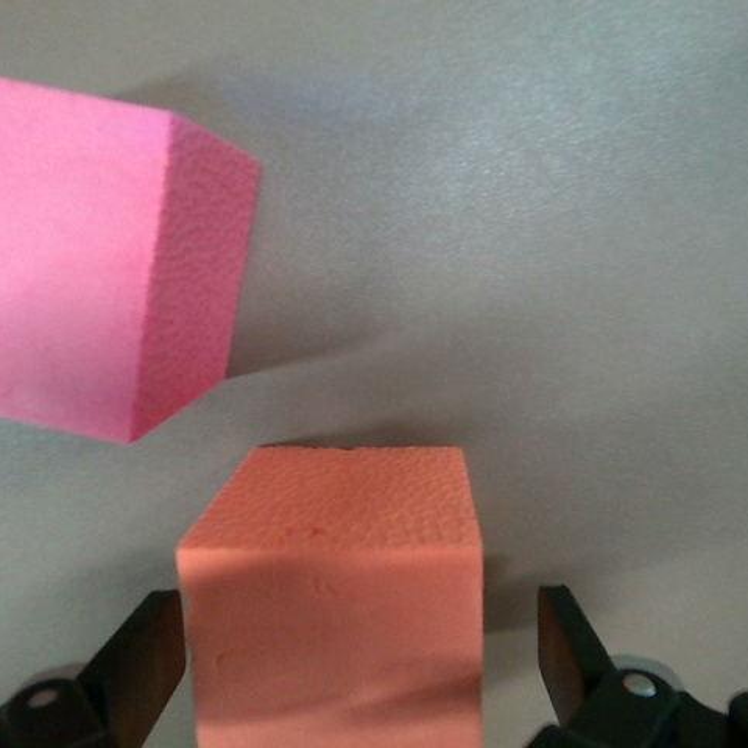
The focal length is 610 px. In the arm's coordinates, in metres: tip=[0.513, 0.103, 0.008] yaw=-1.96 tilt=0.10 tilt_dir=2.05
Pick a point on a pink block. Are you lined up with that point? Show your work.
Pink block: pixel (74, 225)
Going straight down, the gripper lands at: (361, 595)
Offset right in the picture ~ -0.042 m
Offset up in the picture ~ 0.096 m
Picture right, in the arm's axes = (cos(yaw), sin(yaw)) = (cos(-1.96), sin(-1.96)) = (-0.379, -0.925)
Picture up, in the arm's axes = (-sin(yaw), cos(yaw)) = (0.925, -0.379)
Move = offset right * picture right + offset up * picture up = -0.042 * (-0.379, -0.925) + 0.096 * (0.925, -0.379) = (0.105, 0.002) m
Goal = tip + move = (0.513, 0.103) + (0.105, 0.002) = (0.618, 0.105) m
Distance to move = sqrt(0.105**2 + 0.002**2) = 0.105 m
Lined up (within 0.02 m)? 0.105 >= 0.02, so no
